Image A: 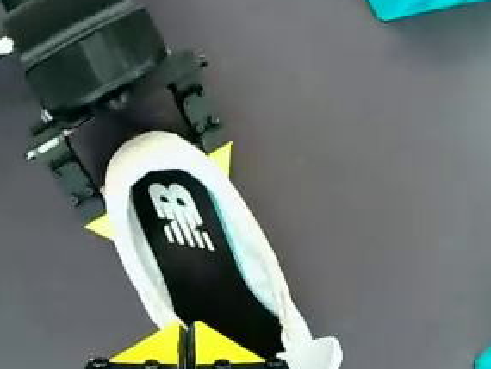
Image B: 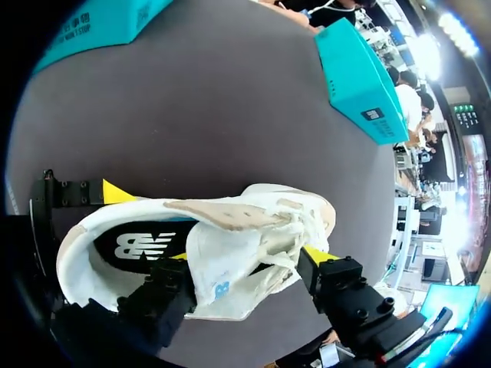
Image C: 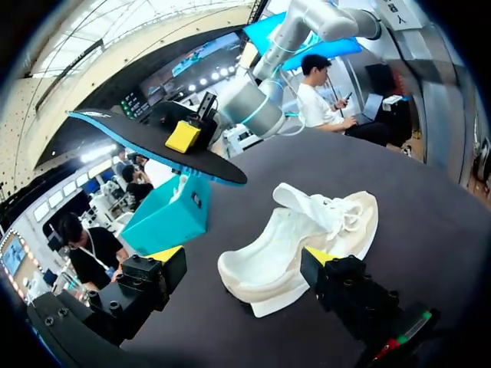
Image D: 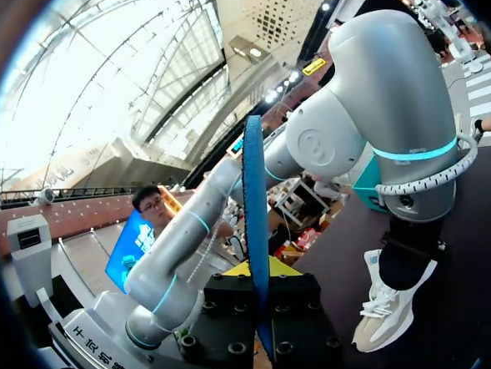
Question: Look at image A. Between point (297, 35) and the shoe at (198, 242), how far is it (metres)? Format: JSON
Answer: {"result_m": 0.209}

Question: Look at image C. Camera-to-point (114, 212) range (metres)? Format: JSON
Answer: {"result_m": 4.322}

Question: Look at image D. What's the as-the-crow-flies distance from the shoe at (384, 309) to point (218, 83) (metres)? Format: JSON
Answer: {"result_m": 7.439}

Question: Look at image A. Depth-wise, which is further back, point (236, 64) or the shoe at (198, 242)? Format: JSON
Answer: {"result": "point (236, 64)"}

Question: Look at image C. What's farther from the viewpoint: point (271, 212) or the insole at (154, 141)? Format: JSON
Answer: {"result": "point (271, 212)"}

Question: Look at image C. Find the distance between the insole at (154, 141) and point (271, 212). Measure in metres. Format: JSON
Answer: {"result_m": 0.345}

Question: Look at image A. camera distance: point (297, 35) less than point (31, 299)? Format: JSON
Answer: {"result": false}

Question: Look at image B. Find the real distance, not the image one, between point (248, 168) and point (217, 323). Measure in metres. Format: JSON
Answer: {"result_m": 0.236}

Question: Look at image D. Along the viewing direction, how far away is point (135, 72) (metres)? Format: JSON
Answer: {"result_m": 3.468}

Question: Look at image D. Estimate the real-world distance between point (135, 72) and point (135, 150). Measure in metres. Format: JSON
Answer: {"result_m": 2.455}

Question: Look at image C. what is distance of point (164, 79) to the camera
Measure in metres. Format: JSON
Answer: {"result_m": 4.619}

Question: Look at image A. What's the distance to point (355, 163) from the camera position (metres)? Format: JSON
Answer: {"result_m": 0.326}

